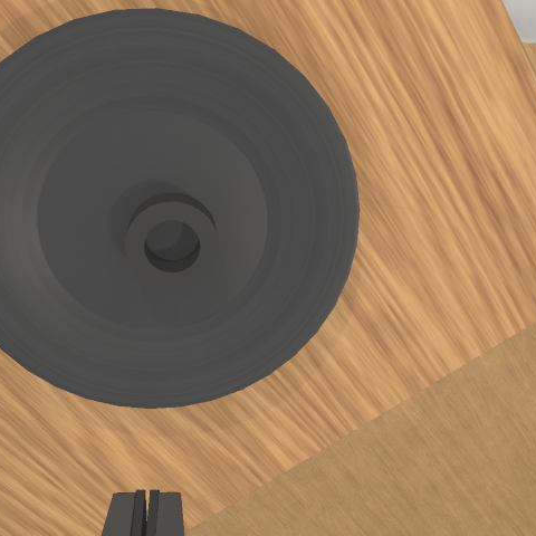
distance camera the plate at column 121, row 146
Answer: 31.7 cm, roughly.
Identify whether the plate is left or right of the gripper in the image.
Answer: That's left.
What's the camera's distance to the point at column 412, row 5?
Answer: The depth is 29.9 cm.
Please give the horizontal and the vertical move that line up the jaws with the point at column 412, row 5.
Answer: Slide 12.7 cm right and 9.8 cm up.
How far are you from the point at column 333, row 223? Measure from the fingertips.
Answer: About 23.4 cm from the point at column 333, row 223.
In the wrist camera image, does the gripper need to move up or down to point straight at the plate?
Answer: In the picture, up.
